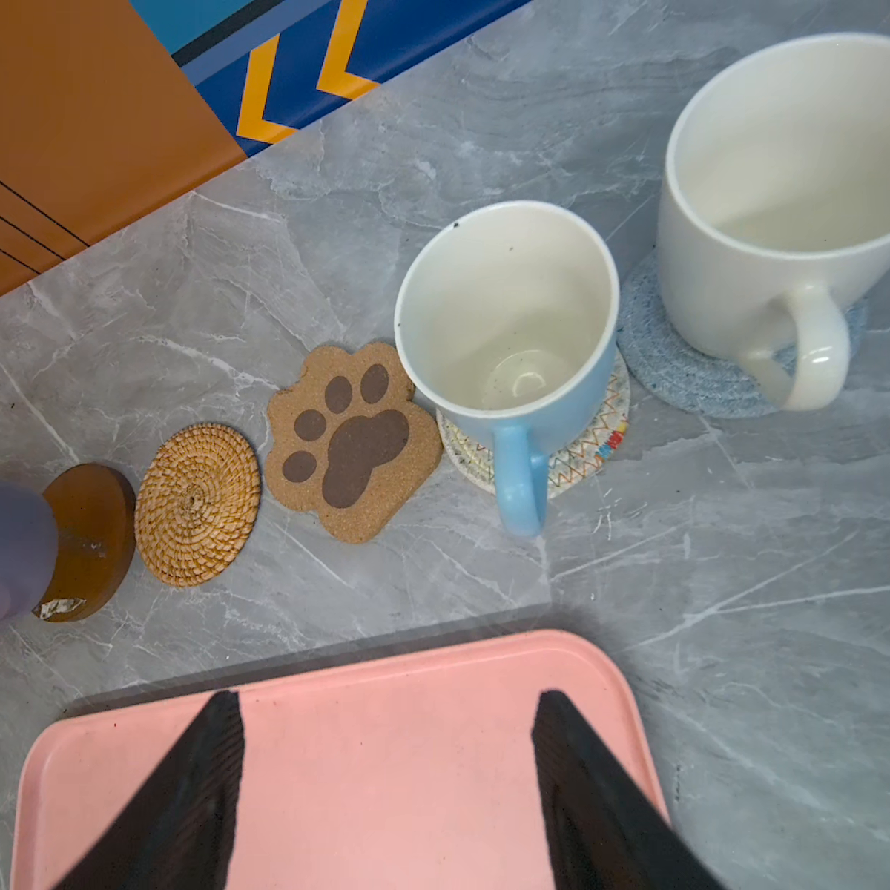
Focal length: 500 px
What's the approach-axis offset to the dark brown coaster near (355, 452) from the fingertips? Looks like 21.0 centimeters.
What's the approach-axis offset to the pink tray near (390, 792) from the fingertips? Looks like 8.7 centimeters.
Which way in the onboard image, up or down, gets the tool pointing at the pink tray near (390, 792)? Down.
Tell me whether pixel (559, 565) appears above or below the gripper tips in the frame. In the frame, pixel (559, 565) is above the gripper tips.
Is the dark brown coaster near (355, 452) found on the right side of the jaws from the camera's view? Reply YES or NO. NO
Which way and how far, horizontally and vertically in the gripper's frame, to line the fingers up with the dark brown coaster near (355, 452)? Move 2.2 centimeters left and 6.3 centimeters down.
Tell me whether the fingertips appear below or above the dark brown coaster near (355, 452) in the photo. In the photo, the fingertips are below the dark brown coaster near (355, 452).
